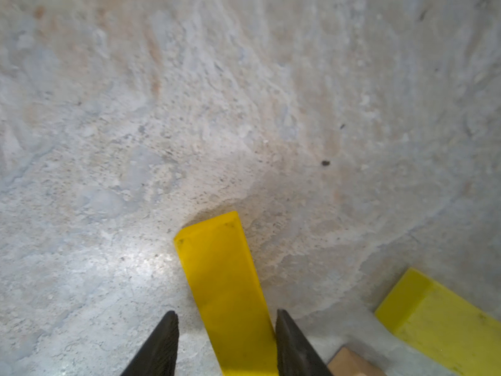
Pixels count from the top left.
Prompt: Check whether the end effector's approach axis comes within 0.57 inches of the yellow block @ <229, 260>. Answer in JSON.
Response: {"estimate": false}

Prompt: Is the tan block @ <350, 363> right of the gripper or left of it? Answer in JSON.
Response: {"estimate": "right"}

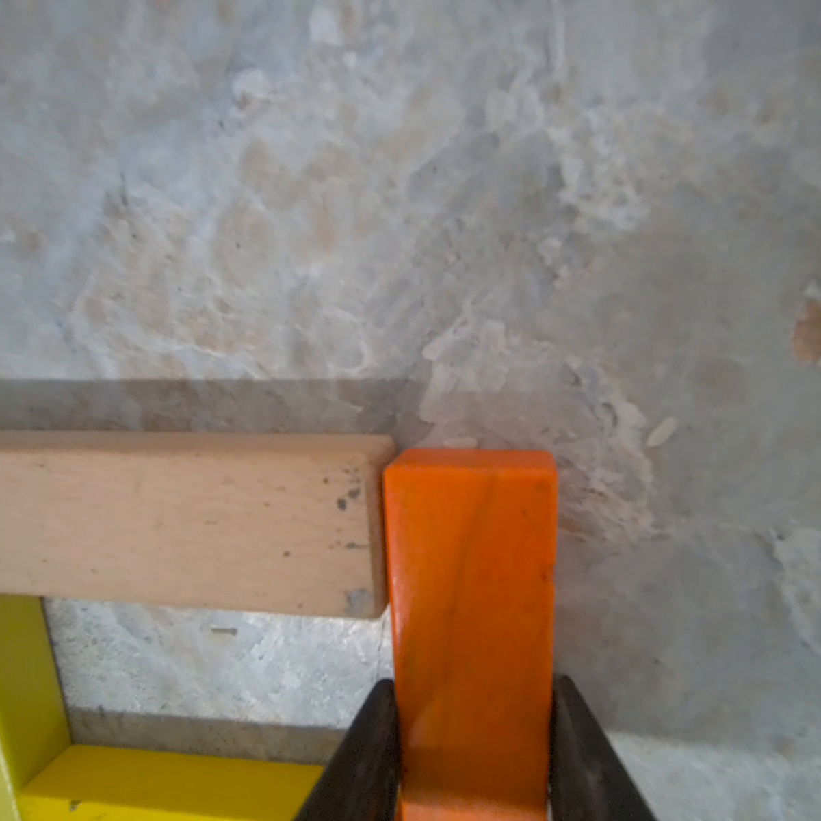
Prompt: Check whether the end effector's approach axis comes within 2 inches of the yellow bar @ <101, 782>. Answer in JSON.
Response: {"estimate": false}

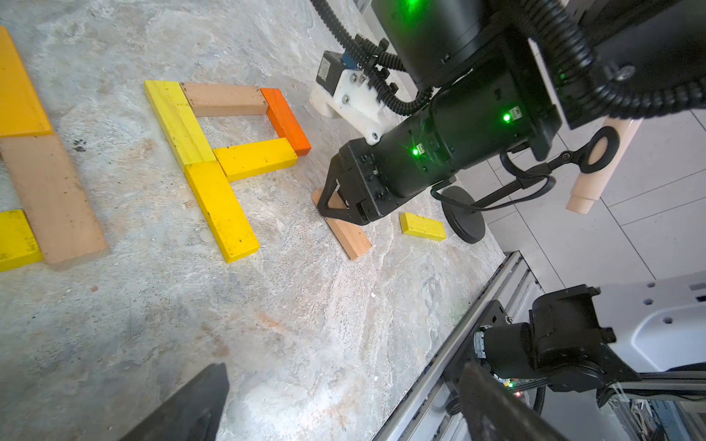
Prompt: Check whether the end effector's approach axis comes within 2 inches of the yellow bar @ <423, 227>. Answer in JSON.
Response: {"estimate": false}

